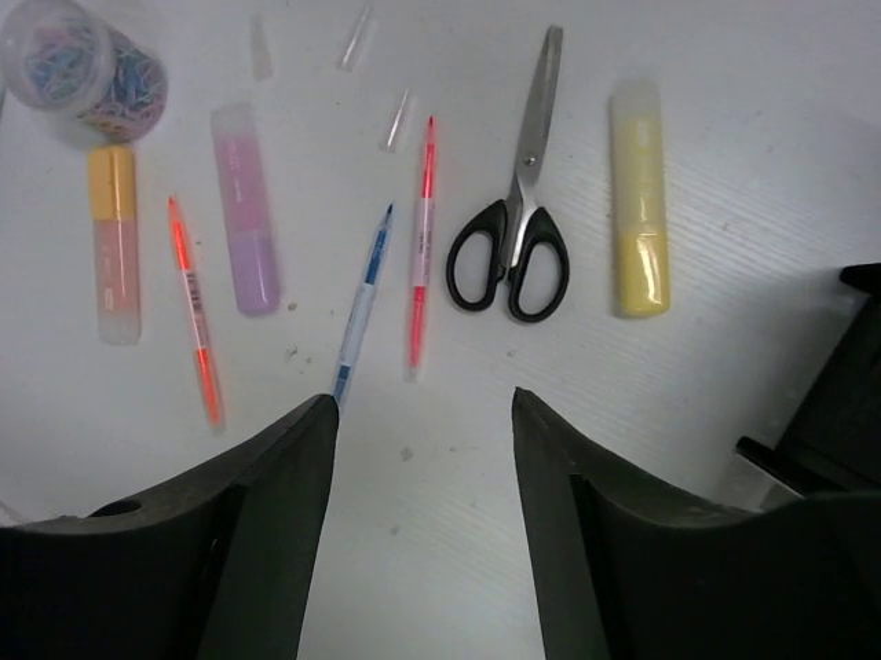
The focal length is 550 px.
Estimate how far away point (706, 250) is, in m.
0.283
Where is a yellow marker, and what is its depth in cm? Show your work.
Pixel: (638, 145)
Opposite edges: (634, 82), (645, 315)
Size in pixels = √((645 - 634)² + (315 - 82)²) = 233 px
Physical size ≈ 12.3 cm
Depth = focal length · physical size / size in pixels = 550 · 12.3 / 233 = 29.0 cm
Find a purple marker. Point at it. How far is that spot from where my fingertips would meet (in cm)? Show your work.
Where the fingertips would meet: at (423, 404), depth ≈ 14.9 cm
Purple marker: at (234, 127), depth ≈ 30.9 cm
Ahead = object depth - fingertip depth = 30.9 - 14.9 = 16.0 cm
Right of the fingertips ≈ -11.4 cm
Down from the fingertips ≈ -13.7 cm
Total distance = √(ahead² + right² + down²) = √(16.0² + (-11.4)² + (-13.7)²) = 24.0 cm
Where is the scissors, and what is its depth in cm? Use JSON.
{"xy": [518, 226], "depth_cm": 29.0}
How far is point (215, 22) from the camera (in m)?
0.313
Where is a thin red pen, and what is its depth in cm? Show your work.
Pixel: (427, 200)
Opposite edges: (413, 381), (431, 118)
Size in pixels = √((431 - 413)² + (381 - 118)²) = 264 px
Physical size ≈ 14.7 cm
Depth = focal length · physical size / size in pixels = 550 · 14.7 / 264 = 30.6 cm
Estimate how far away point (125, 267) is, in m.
0.322
